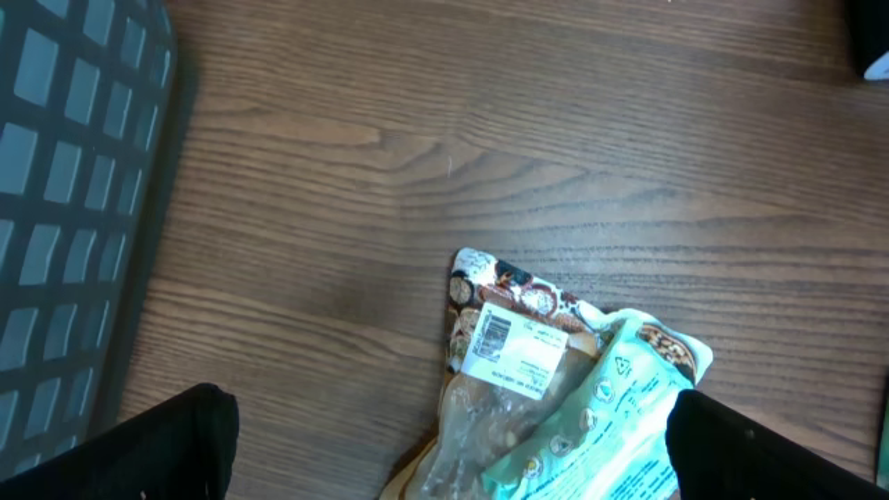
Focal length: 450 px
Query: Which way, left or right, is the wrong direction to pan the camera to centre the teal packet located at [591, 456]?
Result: Left.
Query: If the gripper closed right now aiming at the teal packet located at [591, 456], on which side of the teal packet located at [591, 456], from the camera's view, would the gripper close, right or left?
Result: Left.
